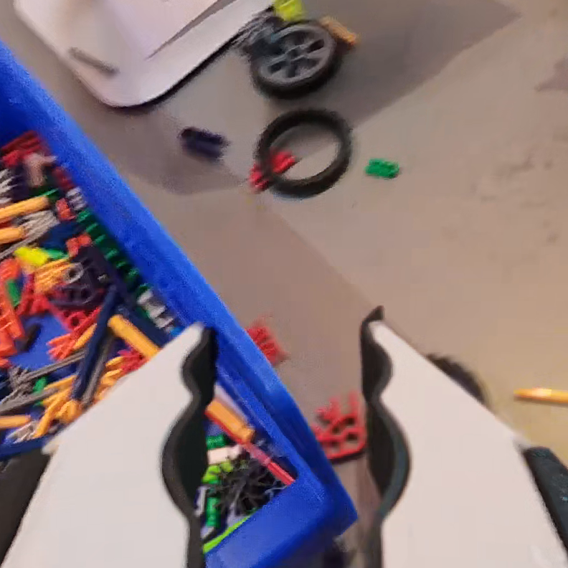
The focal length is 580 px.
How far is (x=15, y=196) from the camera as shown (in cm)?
31.2

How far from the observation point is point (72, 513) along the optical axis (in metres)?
0.077

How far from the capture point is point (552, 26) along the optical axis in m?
0.286

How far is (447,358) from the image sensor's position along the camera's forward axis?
8.61 inches

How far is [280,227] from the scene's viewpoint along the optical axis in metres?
0.272
